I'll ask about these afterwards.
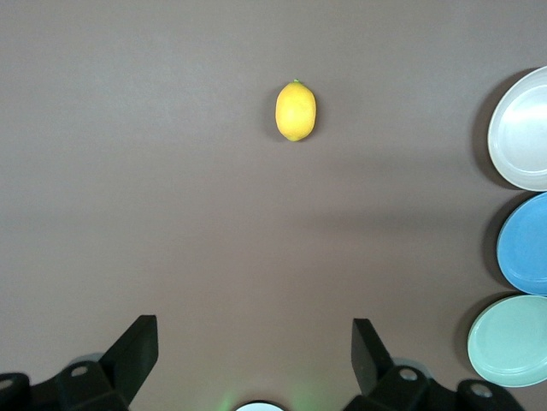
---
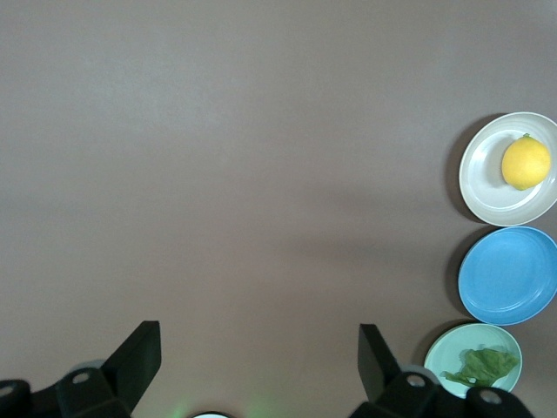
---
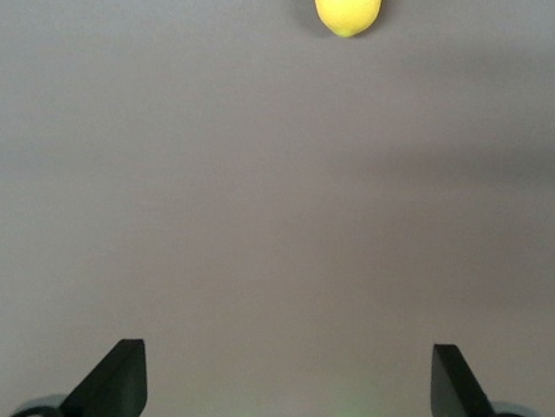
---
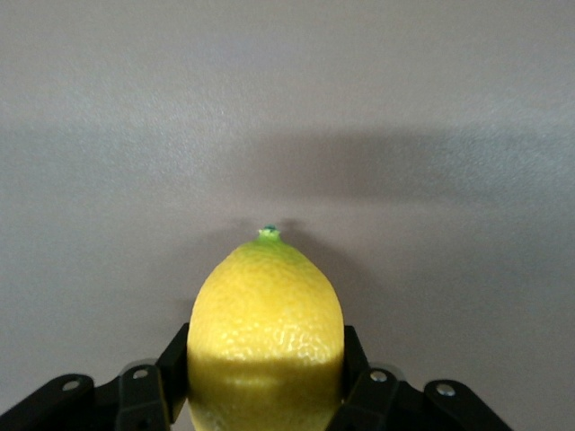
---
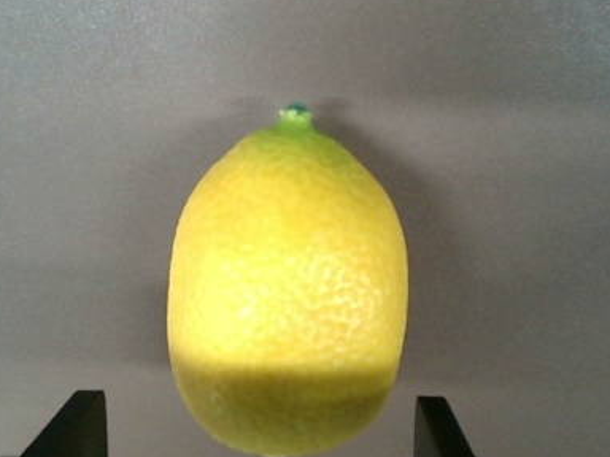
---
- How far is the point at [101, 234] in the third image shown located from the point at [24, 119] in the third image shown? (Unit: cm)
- 15.2 cm
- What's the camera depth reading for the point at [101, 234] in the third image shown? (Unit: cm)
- 60.0 cm
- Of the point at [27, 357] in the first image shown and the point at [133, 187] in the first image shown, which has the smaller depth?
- The point at [133, 187] in the first image shown
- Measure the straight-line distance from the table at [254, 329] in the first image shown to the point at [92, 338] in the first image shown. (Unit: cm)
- 33.1 cm
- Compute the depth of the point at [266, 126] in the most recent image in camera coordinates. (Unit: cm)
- 18.0 cm
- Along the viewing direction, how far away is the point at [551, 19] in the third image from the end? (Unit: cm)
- 44.6 cm
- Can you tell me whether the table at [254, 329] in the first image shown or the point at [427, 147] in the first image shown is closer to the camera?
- The point at [427, 147] in the first image shown
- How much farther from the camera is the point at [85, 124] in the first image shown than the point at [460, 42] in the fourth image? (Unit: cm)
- 41.1 cm
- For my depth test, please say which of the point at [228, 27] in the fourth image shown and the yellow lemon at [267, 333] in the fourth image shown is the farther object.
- The point at [228, 27] in the fourth image shown
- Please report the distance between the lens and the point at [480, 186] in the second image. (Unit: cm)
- 59.6 cm
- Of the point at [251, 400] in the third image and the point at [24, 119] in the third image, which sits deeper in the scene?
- The point at [251, 400] in the third image
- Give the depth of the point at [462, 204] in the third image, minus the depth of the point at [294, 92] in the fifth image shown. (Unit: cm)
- 35.6 cm
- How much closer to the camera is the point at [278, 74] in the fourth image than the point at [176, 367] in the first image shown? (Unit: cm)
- 52.7 cm
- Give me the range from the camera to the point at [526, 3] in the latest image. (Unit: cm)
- 16.5 cm
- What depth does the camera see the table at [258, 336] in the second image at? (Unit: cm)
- 65.0 cm
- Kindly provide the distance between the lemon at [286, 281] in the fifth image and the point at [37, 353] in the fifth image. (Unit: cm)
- 11.5 cm
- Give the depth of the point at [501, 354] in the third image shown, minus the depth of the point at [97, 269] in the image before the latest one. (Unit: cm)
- 43.4 cm
